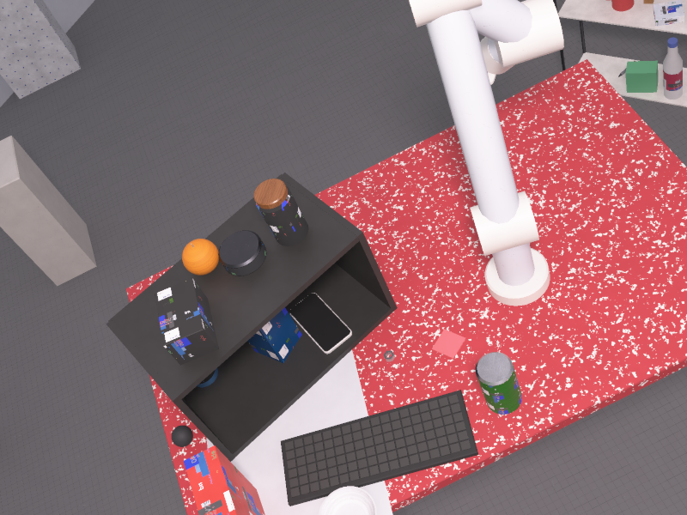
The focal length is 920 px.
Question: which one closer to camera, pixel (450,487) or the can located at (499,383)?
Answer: the can located at (499,383)

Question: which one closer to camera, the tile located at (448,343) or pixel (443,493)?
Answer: the tile located at (448,343)

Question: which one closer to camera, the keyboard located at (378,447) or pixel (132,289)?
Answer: the keyboard located at (378,447)

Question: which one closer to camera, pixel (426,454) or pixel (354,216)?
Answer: pixel (426,454)

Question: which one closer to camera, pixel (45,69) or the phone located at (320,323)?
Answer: the phone located at (320,323)

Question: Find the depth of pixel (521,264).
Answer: 1.73 m

